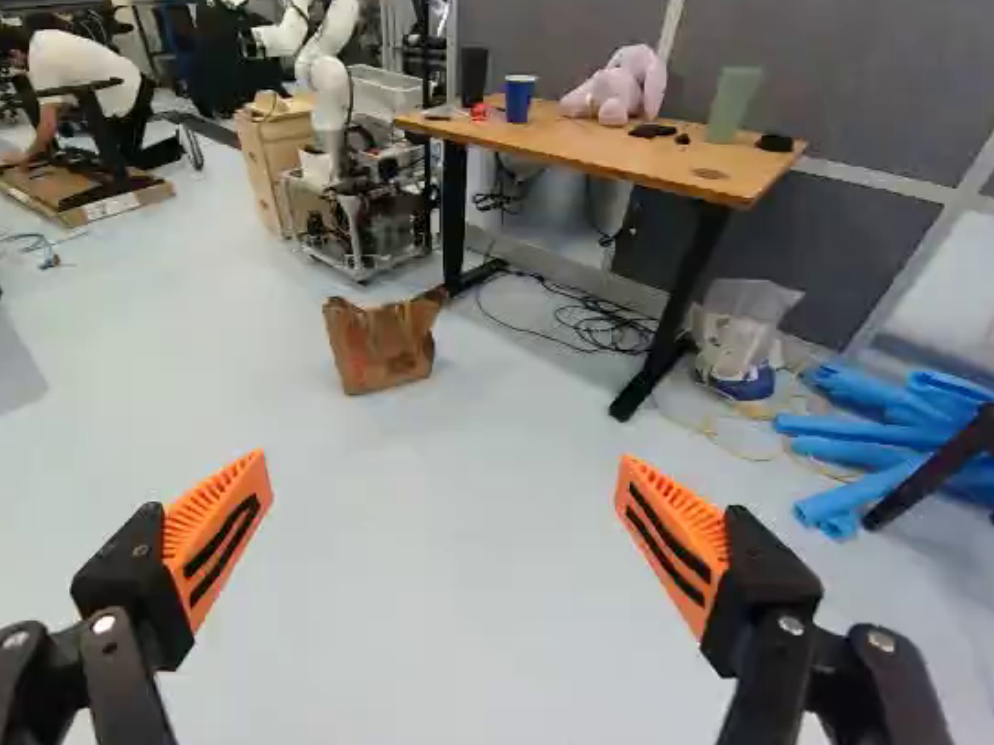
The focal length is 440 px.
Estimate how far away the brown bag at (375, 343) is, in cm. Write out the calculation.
Real size ≈ 31.7 cm
Endpoints: (331, 347), (432, 338)
Size in the image = √((432 - 331)² + (347 - 338)²) = 101 px
Depth = focal length × real size / size in the image = 440 × 31.7 / 101 = 138.1 cm
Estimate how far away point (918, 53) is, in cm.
96.6
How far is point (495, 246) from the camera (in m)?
2.091
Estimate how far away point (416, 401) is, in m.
1.387
